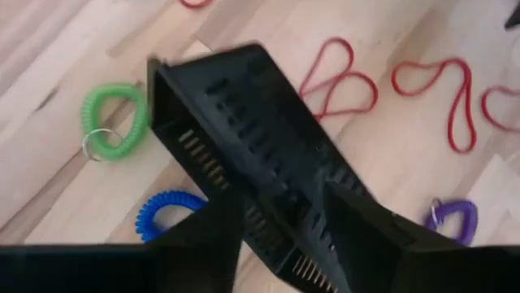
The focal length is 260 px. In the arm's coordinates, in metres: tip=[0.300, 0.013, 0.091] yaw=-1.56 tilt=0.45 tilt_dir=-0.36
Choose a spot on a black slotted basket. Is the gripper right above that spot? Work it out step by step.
Black slotted basket: pixel (237, 89)
Where the gripper would land: (253, 182)
Error right in the picture ≈ -0.020 m
Error up in the picture ≈ 0.044 m
Picture right, in the arm's axes = (cos(yaw), sin(yaw)) = (cos(-1.56), sin(-1.56)) = (0.011, -1.000)
Picture up, in the arm's axes = (-sin(yaw), cos(yaw)) = (1.000, 0.011)
Move = error right * picture right + error up * picture up = -0.020 * (0.011, -1.000) + 0.044 * (1.000, 0.011) = (0.044, 0.020) m
Goal = tip + move = (0.300, 0.013) + (0.044, 0.020) = (0.344, 0.033) m
Length of the move = sqrt(0.044^2 + 0.020^2) = 0.048 m
Lined up (within 0.02 m)? 0.048 >= 0.02, so no
